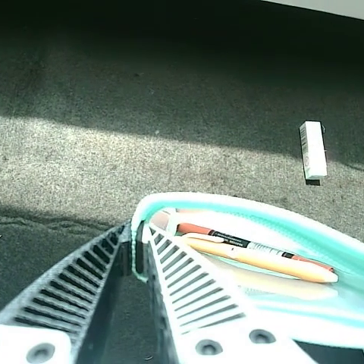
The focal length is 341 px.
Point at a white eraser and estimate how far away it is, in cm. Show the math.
Pixel: (313, 150)
Endpoints: (311, 120), (316, 182)
Size in the image = √((316 - 311)² + (182 - 120)²) = 62 px
True size ≈ 6.2 cm
Depth = focal length · true size / size in the image = 341 · 6.2 / 62 = 34.1 cm
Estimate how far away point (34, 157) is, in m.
0.330
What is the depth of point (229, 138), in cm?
34.3
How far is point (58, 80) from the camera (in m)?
0.352
